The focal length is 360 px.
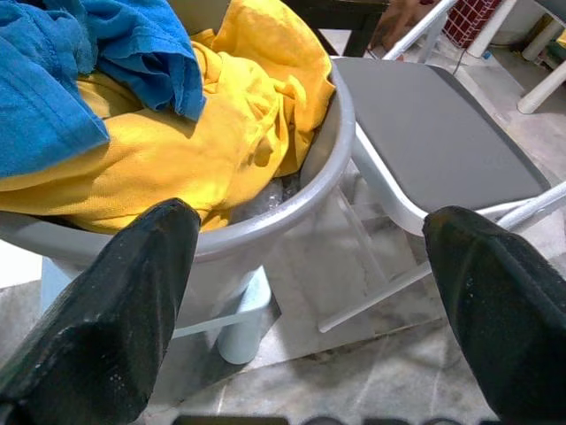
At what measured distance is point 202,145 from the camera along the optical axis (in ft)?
0.844

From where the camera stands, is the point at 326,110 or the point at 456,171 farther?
the point at 456,171

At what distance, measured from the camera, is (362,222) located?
3.524ft

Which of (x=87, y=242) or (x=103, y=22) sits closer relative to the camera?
(x=87, y=242)

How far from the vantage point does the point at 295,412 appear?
0.749 m

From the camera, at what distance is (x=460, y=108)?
2.428 ft

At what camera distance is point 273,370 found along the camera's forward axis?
0.789 m

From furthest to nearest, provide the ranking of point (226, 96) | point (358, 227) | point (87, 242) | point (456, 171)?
point (358, 227) → point (456, 171) → point (226, 96) → point (87, 242)

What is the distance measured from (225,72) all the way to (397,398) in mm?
789

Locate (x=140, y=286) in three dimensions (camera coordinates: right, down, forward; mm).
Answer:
(-27, 14, 66)

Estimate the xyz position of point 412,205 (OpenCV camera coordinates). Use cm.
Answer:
(19.2, -0.6, 52.1)

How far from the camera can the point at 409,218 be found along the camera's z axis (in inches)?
20.56

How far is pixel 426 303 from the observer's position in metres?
0.946

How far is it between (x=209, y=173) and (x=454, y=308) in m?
0.204

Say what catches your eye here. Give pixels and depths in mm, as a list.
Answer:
- basin (292, 208): 239 mm
- yellow garment (212, 134): 268 mm

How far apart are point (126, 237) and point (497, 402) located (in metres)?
0.084

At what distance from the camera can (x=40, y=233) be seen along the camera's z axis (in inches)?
7.21

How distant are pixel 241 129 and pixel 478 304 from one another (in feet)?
0.841
